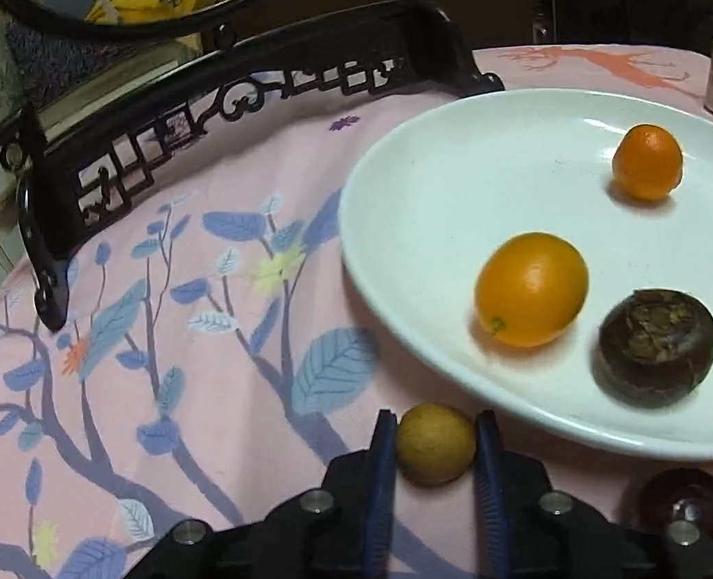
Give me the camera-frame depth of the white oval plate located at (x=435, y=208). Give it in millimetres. Around 201 millimetres.
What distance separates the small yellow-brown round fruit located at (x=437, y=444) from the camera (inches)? Around 4 inches.
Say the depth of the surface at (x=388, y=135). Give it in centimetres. Around 22 centimetres.
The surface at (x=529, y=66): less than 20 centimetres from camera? No.
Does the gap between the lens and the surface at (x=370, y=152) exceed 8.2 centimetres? Yes.
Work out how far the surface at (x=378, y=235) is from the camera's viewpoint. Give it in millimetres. Around 171 millimetres.
